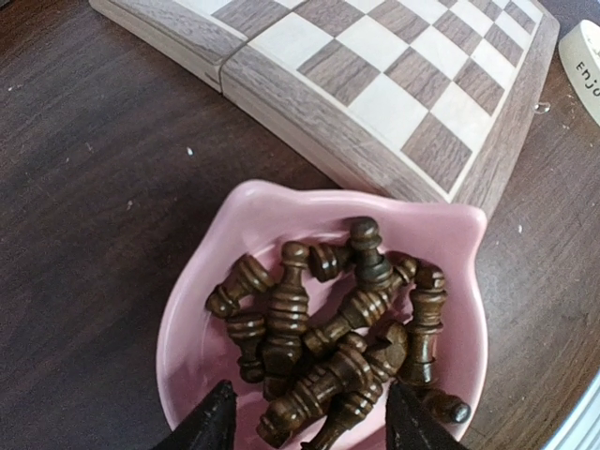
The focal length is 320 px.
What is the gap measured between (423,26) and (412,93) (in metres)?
0.056

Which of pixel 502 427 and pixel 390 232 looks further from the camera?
pixel 502 427

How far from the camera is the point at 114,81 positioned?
0.142 meters

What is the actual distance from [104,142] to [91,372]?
0.381 ft

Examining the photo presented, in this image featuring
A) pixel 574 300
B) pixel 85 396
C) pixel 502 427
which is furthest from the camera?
pixel 574 300

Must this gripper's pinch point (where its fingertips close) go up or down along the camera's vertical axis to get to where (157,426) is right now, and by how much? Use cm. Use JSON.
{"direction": "down", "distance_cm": 3.8}

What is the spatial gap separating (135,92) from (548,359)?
303 mm

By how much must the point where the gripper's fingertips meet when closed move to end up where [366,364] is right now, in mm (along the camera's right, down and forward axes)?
(19, -7, 12)

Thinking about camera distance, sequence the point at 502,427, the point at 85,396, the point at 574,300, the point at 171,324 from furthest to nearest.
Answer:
the point at 574,300
the point at 502,427
the point at 85,396
the point at 171,324

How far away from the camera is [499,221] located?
165 millimetres

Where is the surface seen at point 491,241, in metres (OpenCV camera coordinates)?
(0.106, 0.004, 0.162)

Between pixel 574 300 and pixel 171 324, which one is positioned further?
pixel 574 300

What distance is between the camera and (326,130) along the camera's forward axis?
5.04 inches

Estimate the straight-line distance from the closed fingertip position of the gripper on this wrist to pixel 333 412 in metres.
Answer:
0.026

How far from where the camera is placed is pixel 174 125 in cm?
14.4

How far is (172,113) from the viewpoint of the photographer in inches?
5.68

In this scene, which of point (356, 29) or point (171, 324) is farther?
point (356, 29)

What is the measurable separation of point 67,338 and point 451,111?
224 millimetres

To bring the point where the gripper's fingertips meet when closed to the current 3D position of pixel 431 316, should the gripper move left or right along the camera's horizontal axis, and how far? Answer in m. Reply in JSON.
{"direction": "right", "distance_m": 0.049}

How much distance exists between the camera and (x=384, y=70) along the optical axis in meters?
0.138

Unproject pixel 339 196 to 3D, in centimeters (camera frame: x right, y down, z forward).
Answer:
(1.1, -1.3, 10.8)

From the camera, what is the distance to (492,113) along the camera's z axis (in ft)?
0.483

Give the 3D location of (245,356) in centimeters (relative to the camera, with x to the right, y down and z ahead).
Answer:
(-2.5, 4.7, 11.5)

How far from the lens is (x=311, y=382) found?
0.346 feet

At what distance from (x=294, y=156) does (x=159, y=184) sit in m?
0.067

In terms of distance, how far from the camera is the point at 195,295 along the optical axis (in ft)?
0.345

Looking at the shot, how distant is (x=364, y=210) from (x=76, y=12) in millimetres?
241
